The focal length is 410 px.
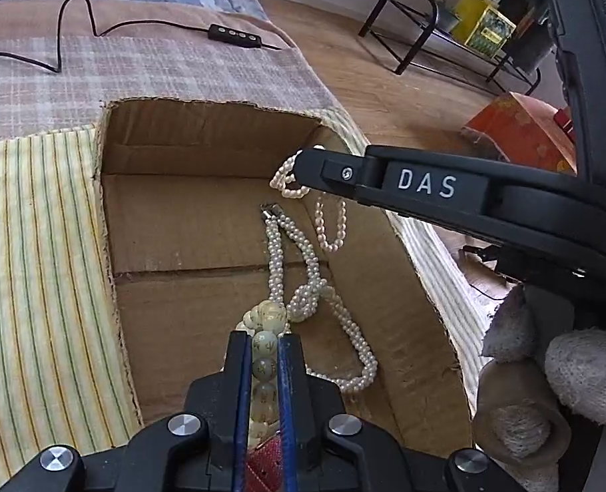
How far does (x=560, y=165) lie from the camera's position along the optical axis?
128.2 cm

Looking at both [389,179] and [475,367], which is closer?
[389,179]

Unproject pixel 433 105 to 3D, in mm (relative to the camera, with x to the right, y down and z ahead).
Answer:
(573, -600, 1642)

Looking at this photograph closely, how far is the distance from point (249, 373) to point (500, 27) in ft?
7.604

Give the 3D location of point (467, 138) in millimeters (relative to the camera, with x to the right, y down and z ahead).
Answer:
(687, -437, 1558)

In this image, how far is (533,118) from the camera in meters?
1.325

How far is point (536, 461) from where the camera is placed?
101 mm

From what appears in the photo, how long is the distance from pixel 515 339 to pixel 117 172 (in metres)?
0.246

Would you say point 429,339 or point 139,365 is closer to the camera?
point 139,365

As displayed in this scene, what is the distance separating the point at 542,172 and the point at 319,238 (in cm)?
22.6

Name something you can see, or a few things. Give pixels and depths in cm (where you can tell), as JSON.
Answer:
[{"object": "knotted pearl rope", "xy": [313, 287]}, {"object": "red woven strip", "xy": [264, 477], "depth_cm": 13.9}]

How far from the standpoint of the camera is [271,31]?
0.542 m

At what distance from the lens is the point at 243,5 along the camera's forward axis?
0.589 metres

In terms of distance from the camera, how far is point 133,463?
0.062 meters

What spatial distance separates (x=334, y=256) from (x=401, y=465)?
0.229m

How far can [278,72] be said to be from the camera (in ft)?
1.480

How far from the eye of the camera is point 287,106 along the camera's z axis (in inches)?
16.31
